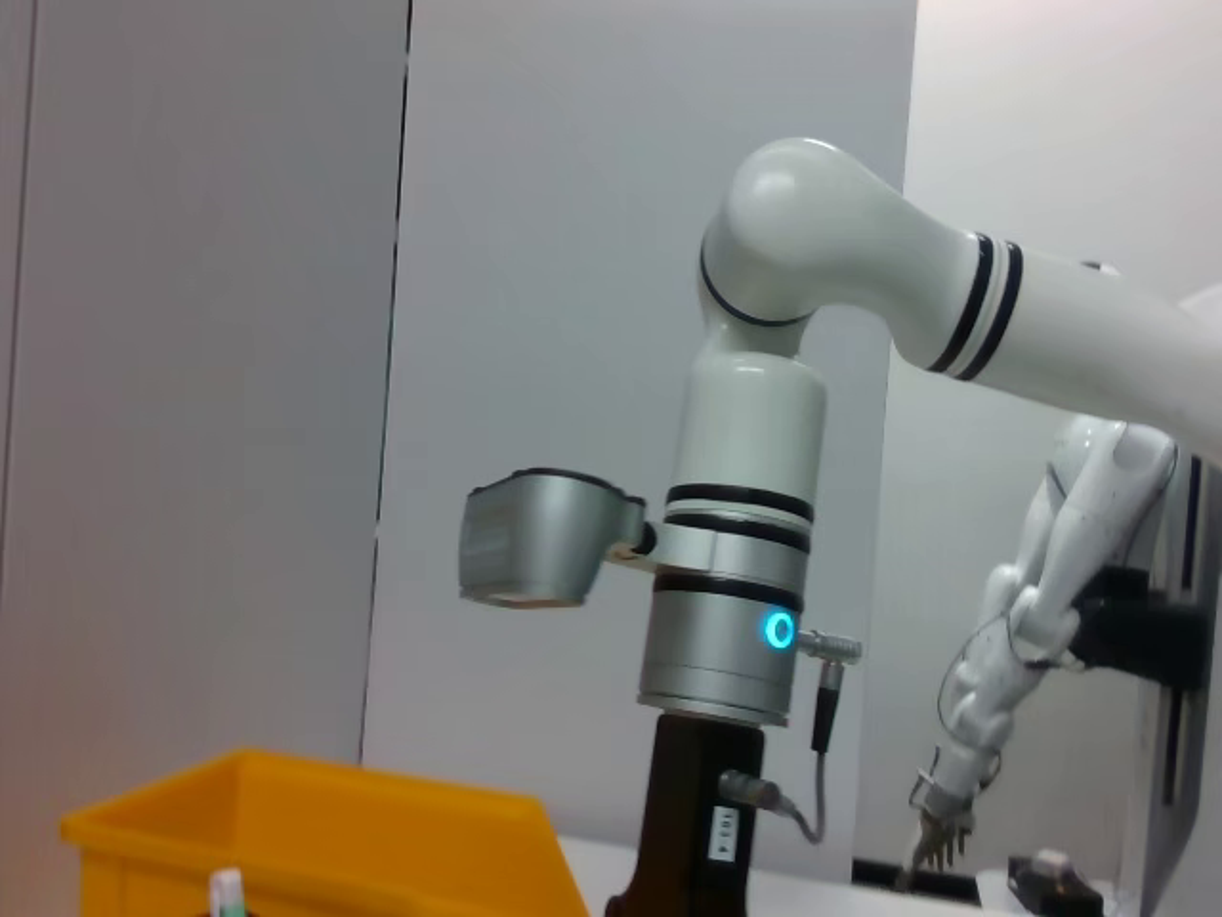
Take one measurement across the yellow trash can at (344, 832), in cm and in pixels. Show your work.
Real span ≈ 22.9 cm
Opposite edges: (62, 832), (554, 832)
Apparent span = 554 − 62 = 492 px
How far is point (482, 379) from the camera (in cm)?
94.0
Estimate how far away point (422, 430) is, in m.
0.951
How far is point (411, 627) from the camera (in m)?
0.959
